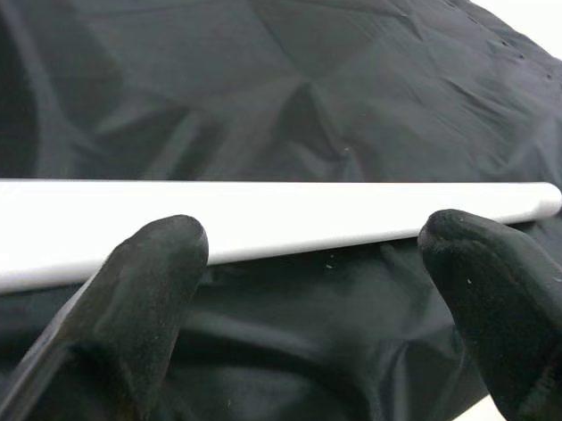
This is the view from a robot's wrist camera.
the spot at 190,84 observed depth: 18.7 centimetres.
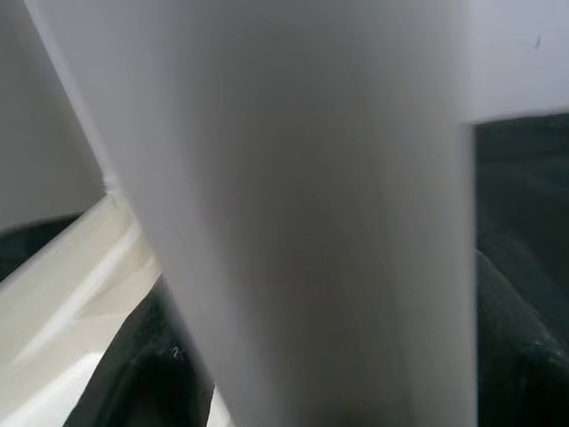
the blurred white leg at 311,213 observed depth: 5.1 centimetres.
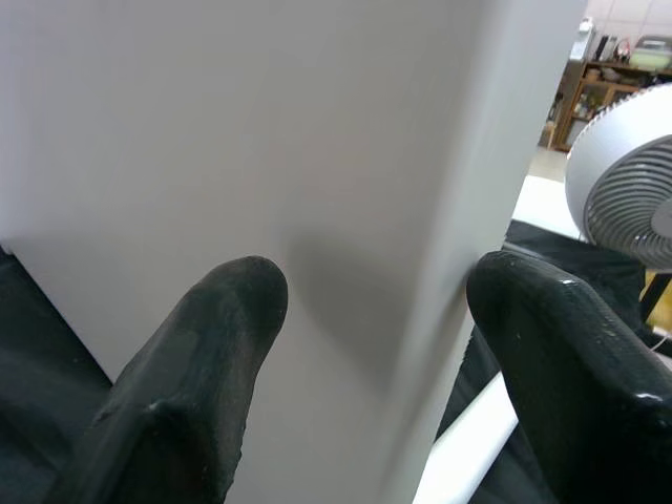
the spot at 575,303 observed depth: 6.8 centimetres.
